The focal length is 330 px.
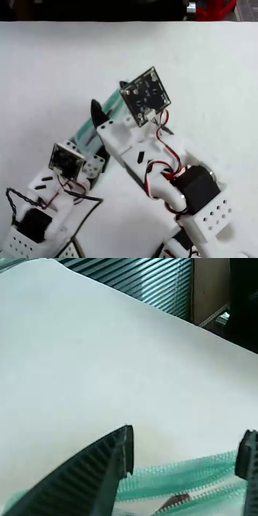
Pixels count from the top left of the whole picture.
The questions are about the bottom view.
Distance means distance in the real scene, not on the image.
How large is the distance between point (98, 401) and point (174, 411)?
105 mm

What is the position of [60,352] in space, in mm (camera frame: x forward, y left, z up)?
(526, 108, 55)

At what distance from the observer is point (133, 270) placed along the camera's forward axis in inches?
41.41

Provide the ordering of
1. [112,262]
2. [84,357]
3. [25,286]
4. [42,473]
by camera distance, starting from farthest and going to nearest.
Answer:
[112,262], [25,286], [84,357], [42,473]

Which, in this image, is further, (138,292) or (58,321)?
(138,292)

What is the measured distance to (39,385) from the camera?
478mm

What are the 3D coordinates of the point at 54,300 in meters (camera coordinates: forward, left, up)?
(0.630, 0.140, 0.164)

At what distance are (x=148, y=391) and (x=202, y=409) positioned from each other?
8.1 centimetres

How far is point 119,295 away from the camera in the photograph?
63.7cm

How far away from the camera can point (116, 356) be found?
51.4cm

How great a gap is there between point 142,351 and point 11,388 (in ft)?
0.658

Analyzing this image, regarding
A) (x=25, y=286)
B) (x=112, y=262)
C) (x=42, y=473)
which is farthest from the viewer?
(x=112, y=262)

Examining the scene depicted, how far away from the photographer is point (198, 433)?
0.406m

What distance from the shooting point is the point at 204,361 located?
49.8 cm

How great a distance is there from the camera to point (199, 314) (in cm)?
128.5

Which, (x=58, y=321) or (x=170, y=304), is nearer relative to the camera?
(x=58, y=321)

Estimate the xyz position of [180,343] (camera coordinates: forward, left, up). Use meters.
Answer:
(0.530, -0.084, 0.072)

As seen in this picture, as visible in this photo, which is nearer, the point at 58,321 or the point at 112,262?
the point at 58,321

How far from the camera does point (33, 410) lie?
0.445m

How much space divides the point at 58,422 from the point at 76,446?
0.147ft

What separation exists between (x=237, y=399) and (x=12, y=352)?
1.153 feet

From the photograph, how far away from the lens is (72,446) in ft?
1.321

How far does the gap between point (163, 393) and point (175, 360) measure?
73 mm
